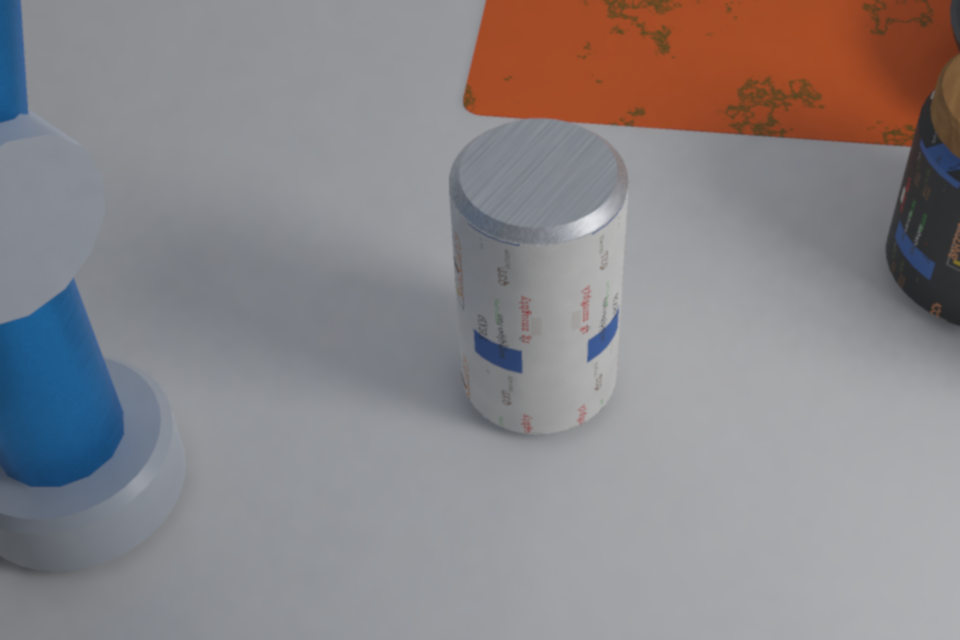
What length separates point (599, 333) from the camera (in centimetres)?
55.2

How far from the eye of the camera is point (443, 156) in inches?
27.75

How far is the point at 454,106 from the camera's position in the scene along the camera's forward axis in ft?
2.393

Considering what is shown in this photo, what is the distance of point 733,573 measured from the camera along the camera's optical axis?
54.6 centimetres

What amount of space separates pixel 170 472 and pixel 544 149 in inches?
7.64

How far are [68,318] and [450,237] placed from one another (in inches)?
8.66

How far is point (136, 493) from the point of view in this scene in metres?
0.541

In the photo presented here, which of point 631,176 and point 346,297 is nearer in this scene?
point 346,297

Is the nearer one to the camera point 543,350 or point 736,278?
point 543,350

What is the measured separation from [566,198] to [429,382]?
13.5 cm

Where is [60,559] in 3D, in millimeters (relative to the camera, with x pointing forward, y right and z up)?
(546, -161, -92)

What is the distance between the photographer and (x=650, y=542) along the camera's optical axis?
55.6cm

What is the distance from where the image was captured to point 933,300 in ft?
2.015

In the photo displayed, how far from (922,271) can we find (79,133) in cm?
41.8

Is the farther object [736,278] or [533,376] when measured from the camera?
[736,278]

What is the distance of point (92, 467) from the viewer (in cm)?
54.2

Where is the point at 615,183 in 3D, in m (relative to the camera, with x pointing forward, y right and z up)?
(0.513, 0.049, 0.049)
